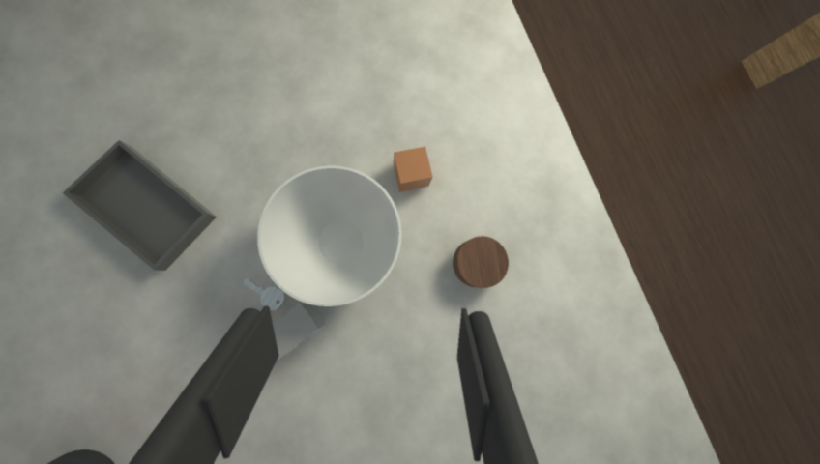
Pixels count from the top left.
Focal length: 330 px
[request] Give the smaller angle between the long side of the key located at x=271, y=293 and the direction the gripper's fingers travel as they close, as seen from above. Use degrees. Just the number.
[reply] 31
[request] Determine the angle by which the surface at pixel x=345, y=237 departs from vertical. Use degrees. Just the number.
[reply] 90
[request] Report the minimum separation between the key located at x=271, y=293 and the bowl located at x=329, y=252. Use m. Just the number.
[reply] 0.042
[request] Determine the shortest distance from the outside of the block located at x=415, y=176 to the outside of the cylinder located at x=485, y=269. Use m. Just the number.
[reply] 0.084
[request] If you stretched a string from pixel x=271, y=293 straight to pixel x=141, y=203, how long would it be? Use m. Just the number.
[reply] 0.187
